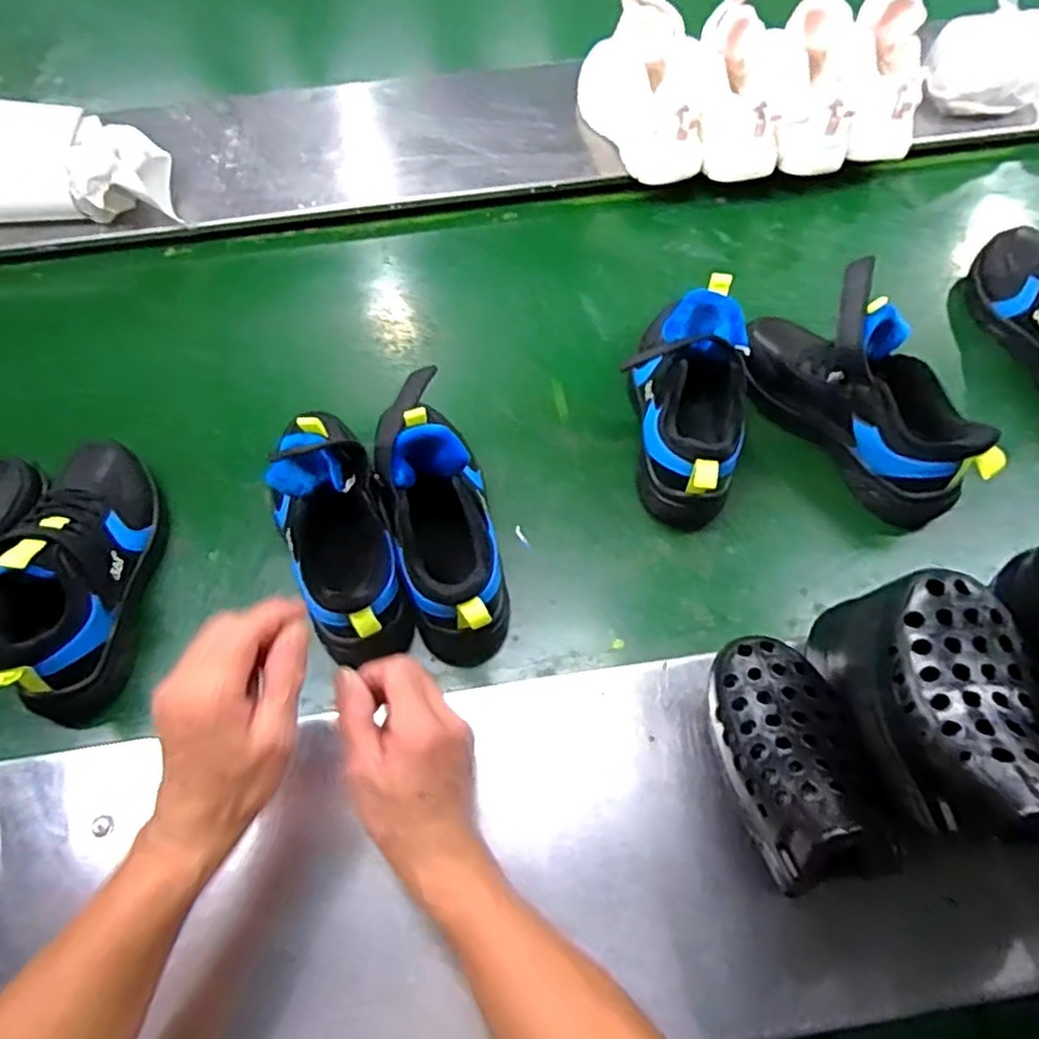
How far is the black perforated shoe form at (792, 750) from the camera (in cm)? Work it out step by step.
Endpoints: (744, 636), (841, 876)
Actual size ≈ 15.0 cm
Size in the image = √((841 − 744)² + (876 − 636)²) = 259 px
Focal length ≈ 690 px
Distance from the camera = focal length × actual size ÷ size in the image = 690 × 15.0 ÷ 259 = 40.0 cm
